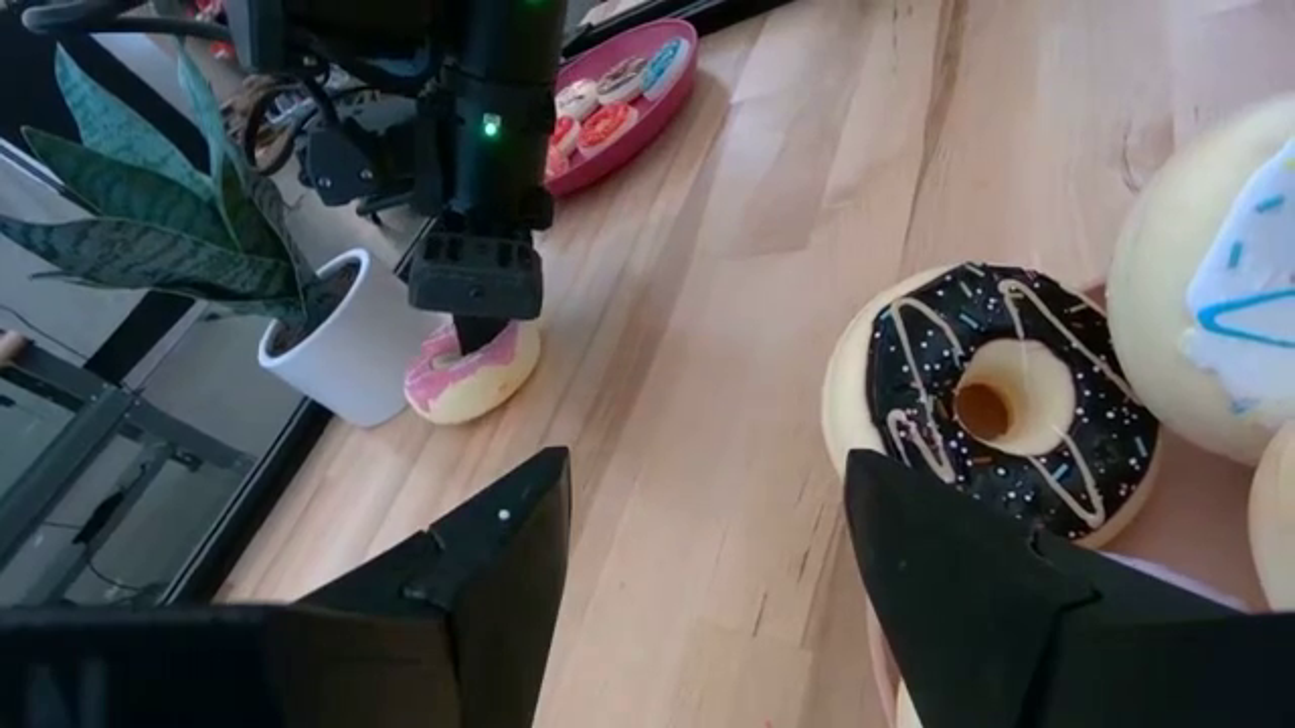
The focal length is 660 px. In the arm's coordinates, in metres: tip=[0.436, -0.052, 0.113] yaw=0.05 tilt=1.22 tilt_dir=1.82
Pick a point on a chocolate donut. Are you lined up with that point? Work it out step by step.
Chocolate donut: at (994, 395)
Going straight down, the gripper lands at: (889, 714)
Error right in the image ≈ 0.055 m
Error up in the image ≈ 0.055 m
Image right, in the arm's axes = (cos(yaw), sin(yaw)) = (cos(0.05), sin(0.05)) = (0.999, 0.050)
Image up, in the arm's axes = (-sin(yaw), cos(yaw)) = (-0.050, 0.999)
Move = error right * image right + error up * image up = 0.055 * (0.999, 0.050) + 0.055 * (-0.050, 0.999) = (0.052, 0.058) m
Goal = tip + move = (0.436, -0.052) + (0.052, 0.058) = (0.488, 0.006) m
Distance to move = sqrt(0.052^2 + 0.058^2) = 0.078 m
Lined up (within 0.02 m)? 0.078 >= 0.02, so no
